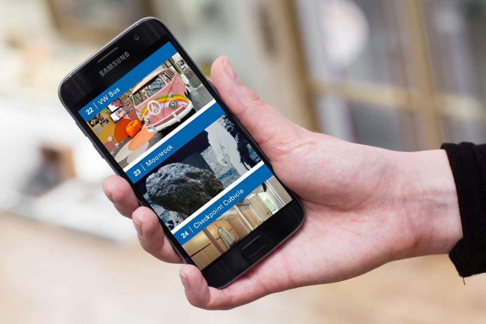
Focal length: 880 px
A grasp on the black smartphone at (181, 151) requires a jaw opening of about 6.6 centimeters.
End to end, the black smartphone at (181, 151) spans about 14.0 centimeters.
